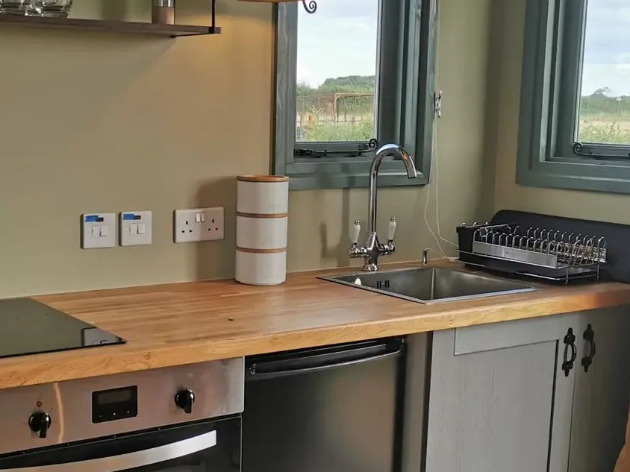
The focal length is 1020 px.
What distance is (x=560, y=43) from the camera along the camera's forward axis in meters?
3.37

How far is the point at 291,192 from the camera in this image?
3031 mm

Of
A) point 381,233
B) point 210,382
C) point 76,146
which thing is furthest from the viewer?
point 381,233

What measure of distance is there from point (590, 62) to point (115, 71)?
1559 mm

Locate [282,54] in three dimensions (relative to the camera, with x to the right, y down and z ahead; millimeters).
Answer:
(-95, -513, 2919)

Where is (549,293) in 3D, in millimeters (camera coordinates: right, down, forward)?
(621, 155, 2784)

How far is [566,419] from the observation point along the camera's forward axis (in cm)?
283

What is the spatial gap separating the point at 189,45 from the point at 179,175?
1.15 ft

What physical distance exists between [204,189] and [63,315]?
0.68 m

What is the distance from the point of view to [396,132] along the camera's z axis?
131 inches

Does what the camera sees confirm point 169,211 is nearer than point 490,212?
Yes

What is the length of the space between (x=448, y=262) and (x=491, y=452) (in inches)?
31.8

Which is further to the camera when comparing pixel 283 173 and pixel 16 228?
pixel 283 173

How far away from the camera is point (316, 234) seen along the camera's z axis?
3101mm

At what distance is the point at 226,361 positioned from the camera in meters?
2.17

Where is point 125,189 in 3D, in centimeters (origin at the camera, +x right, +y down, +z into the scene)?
(-50, -12, 266)

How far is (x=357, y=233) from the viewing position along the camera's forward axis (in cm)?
313

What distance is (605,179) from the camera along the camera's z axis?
319 centimetres

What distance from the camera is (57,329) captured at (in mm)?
2116

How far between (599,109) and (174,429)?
1.87 m

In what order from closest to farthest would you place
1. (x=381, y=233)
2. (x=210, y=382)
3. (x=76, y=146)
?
(x=210, y=382) → (x=76, y=146) → (x=381, y=233)

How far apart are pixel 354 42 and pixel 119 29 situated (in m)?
0.97
